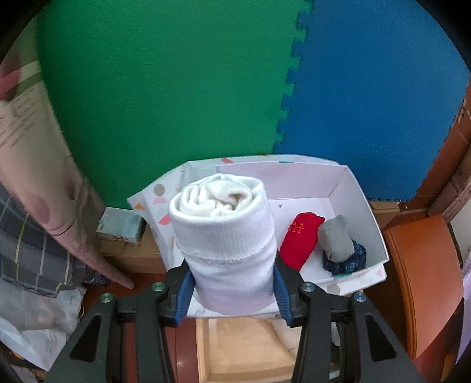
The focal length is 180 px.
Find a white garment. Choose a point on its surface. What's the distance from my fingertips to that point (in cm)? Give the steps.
Where the fingertips would meet: pixel (232, 250), depth ~ 13.1 cm
White garment: pixel (223, 222), depth ~ 7.3 cm
Ahead = object depth - fingertip depth = 7.3 - 13.1 = -5.8 cm
Right of the fingertips ~ -0.4 cm
Down from the fingertips ~ -2.7 cm
Straight-line distance = sqrt(ahead**2 + right**2 + down**2) = sqrt((-5.8)**2 + (-0.4)**2 + (-2.7)**2) = 6.4 cm
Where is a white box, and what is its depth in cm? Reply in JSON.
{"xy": [300, 184], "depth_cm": 38.0}
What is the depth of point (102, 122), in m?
0.37
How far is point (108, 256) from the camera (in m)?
0.55
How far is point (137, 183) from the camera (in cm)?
56.6
